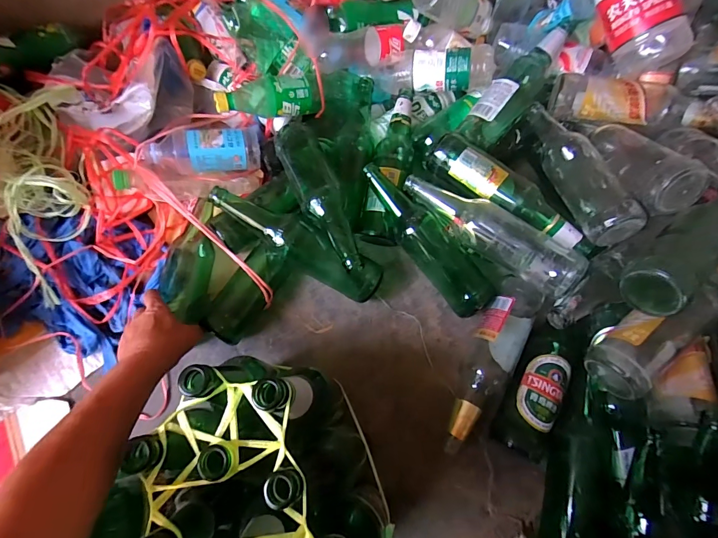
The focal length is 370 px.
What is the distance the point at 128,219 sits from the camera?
23.82 inches

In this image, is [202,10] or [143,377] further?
[202,10]

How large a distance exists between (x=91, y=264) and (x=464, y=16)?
0.734 meters

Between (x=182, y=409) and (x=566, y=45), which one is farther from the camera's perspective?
(x=566, y=45)

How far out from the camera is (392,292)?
1.937 ft

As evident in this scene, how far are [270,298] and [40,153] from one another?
441 mm

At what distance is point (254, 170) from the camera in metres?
0.628

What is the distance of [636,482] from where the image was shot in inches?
15.88

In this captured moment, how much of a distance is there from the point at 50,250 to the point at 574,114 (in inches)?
33.33

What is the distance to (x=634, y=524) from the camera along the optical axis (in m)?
0.400

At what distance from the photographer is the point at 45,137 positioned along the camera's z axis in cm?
60.3

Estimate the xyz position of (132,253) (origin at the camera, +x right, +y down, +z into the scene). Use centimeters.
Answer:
(-37.6, -2.6, 61.8)

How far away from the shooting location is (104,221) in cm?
58.6

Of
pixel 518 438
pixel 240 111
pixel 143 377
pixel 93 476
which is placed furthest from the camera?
pixel 240 111

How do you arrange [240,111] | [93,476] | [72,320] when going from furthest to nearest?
[240,111], [72,320], [93,476]

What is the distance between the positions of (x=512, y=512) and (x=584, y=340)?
24.6 cm

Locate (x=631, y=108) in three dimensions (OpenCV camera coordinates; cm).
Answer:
(39.5, -23.3, 54.0)

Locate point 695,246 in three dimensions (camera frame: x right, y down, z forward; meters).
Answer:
(0.383, -0.025, 0.424)

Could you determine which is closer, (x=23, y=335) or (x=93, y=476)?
(x=93, y=476)

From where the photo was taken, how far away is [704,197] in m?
0.482

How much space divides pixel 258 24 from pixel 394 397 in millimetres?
621

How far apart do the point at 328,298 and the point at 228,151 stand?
27.8cm

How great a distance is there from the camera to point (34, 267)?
553mm
